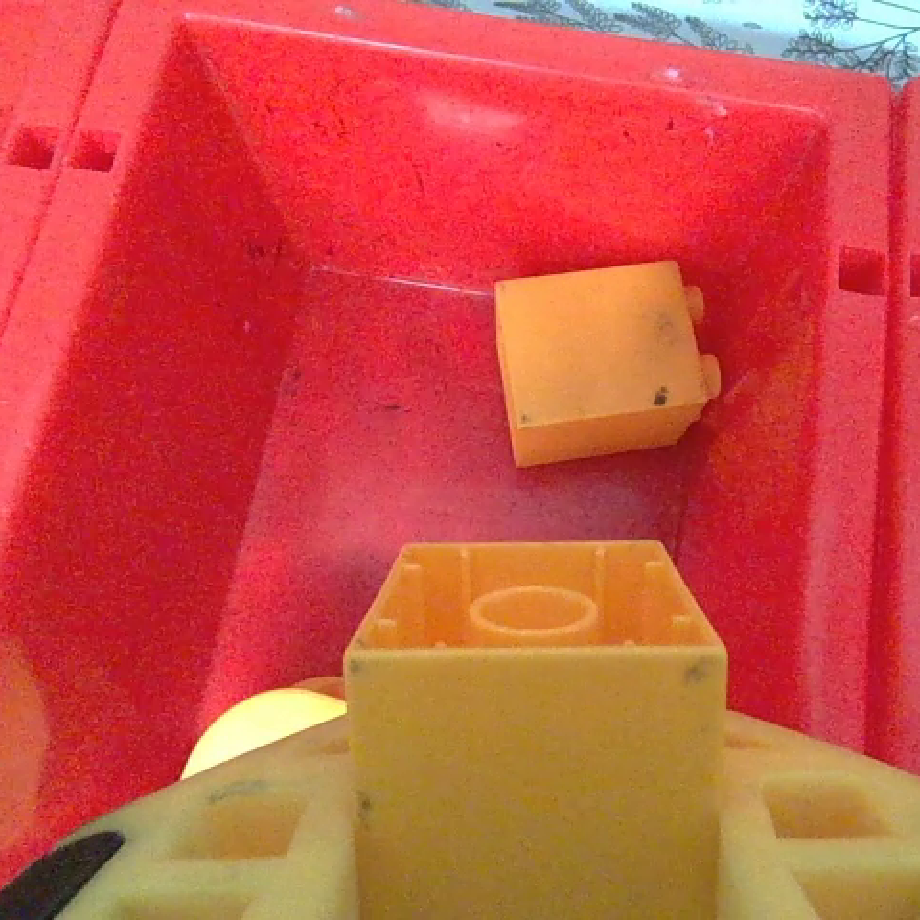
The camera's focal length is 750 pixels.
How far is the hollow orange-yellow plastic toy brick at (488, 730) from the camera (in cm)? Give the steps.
Actual size ≈ 3.0 cm
Opposite edges: (351, 730), (721, 730)
Size in the image = 721 - 351 = 370 px
Distance from the camera = focal length × actual size / size in the image = 750 × 3.0 / 370 = 6.1 cm
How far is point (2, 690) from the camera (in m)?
0.097
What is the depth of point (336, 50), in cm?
11.3
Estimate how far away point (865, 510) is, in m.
0.097
